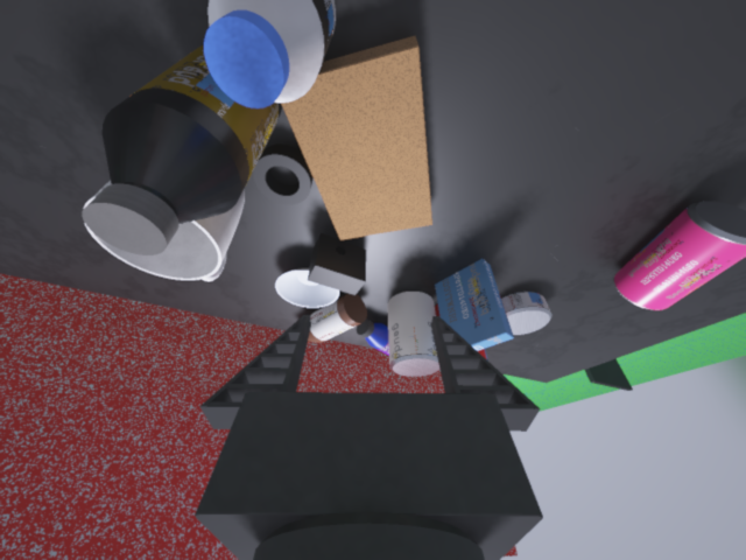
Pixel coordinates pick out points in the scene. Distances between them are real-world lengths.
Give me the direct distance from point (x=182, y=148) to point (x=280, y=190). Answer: 154 mm.
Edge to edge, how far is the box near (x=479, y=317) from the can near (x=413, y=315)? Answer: 20 mm.
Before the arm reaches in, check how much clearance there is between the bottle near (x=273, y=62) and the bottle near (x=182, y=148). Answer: 14 mm.
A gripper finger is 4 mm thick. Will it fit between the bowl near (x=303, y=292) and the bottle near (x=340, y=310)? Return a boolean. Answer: True
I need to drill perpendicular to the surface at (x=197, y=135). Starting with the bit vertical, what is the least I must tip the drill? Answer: 59 degrees.
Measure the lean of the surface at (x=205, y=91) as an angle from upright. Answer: 0 degrees.
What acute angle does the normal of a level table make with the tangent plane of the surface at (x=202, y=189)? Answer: 31 degrees.
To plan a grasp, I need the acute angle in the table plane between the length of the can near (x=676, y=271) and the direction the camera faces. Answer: 0 degrees.
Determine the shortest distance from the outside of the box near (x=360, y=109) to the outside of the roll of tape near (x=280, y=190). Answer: 6 mm.
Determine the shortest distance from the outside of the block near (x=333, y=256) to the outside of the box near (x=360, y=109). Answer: 23 mm.
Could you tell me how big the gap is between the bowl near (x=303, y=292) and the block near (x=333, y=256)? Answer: 12 mm.
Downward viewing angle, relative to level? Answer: 38 degrees.
